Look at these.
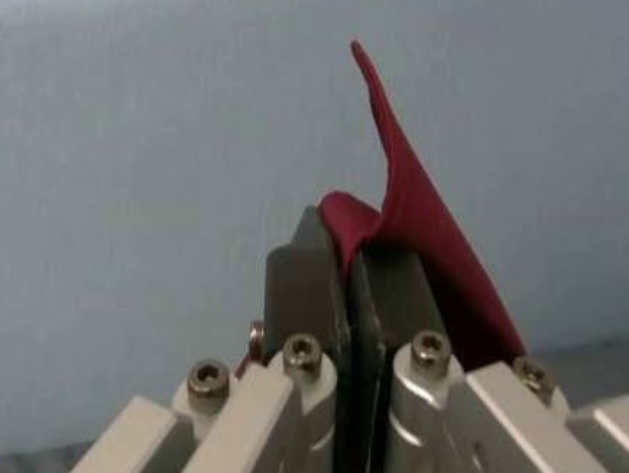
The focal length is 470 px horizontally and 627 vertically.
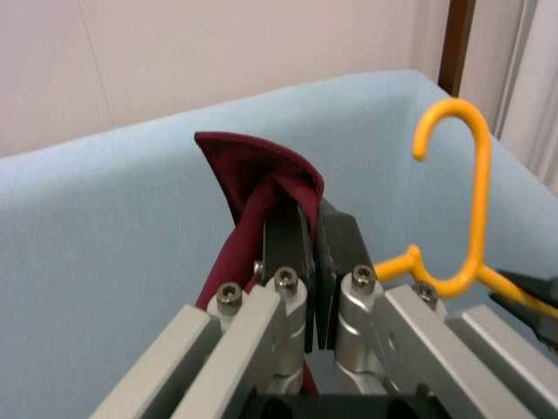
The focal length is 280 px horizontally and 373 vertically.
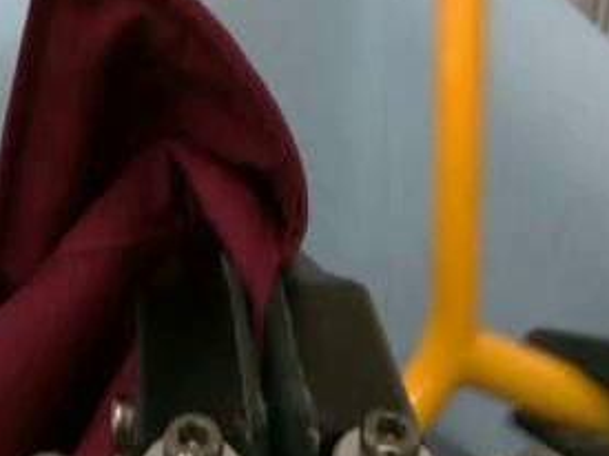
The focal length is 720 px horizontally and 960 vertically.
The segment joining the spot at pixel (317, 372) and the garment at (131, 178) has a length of 0.055 m.
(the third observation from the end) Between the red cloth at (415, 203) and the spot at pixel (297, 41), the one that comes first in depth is the red cloth at (415, 203).
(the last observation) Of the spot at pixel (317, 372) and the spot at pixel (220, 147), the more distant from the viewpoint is the spot at pixel (220, 147).
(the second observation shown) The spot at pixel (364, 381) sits 0.094 m from the camera.
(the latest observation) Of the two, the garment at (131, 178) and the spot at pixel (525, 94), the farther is the spot at pixel (525, 94).
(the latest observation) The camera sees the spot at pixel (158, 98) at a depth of 0.138 m.
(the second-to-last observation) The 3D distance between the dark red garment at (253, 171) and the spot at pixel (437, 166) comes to 0.529 m.
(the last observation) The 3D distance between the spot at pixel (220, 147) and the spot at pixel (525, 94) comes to 0.432 m.
